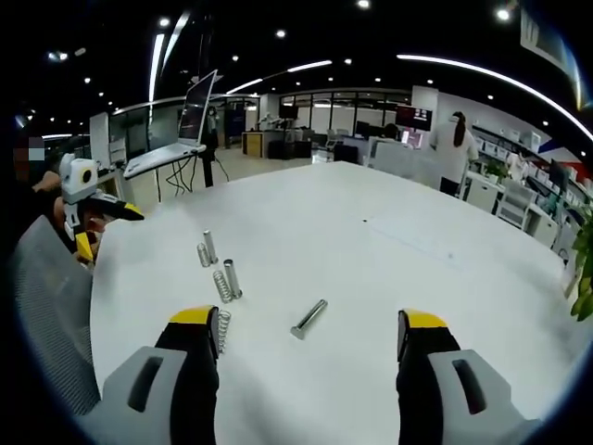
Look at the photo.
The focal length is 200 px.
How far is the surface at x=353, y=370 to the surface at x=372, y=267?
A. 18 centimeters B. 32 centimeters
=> A.
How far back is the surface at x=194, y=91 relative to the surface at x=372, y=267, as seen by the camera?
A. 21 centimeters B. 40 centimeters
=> A.
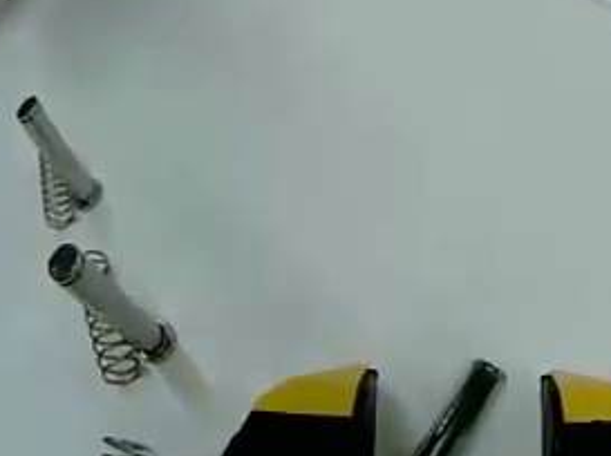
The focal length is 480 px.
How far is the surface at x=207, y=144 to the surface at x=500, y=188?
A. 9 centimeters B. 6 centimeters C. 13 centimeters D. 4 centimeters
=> C.
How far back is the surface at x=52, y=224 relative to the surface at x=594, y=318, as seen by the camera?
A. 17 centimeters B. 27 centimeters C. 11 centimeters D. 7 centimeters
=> D.
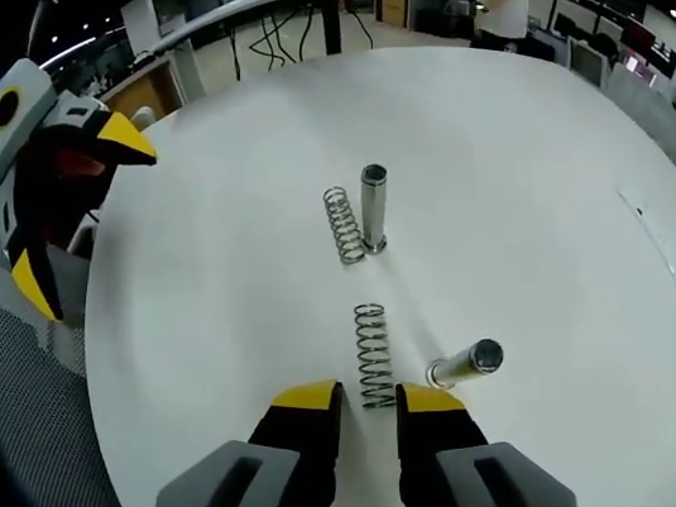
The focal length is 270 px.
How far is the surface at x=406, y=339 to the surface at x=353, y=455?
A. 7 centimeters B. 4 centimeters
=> A.
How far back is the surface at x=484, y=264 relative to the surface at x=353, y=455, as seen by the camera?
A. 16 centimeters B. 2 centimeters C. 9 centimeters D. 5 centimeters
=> D.
